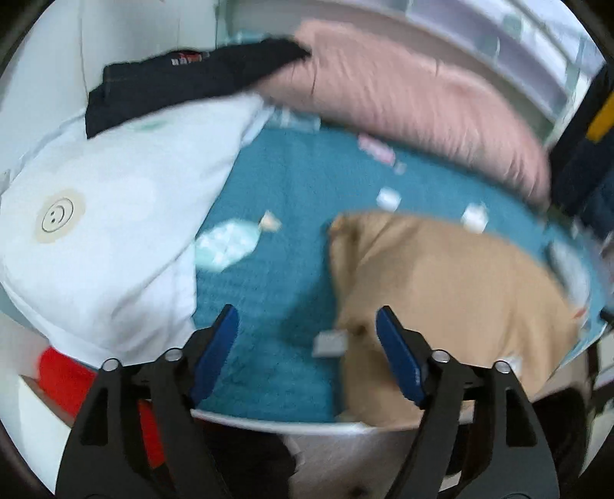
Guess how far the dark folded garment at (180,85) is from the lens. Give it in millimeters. 325 millimetres
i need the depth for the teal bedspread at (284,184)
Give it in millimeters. 370 millimetres
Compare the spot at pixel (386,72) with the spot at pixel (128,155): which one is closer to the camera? the spot at pixel (128,155)
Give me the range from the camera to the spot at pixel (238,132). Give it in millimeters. 362 millimetres
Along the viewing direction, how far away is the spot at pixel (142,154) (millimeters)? 250 millimetres
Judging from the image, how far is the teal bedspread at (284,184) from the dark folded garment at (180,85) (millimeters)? 307 millimetres
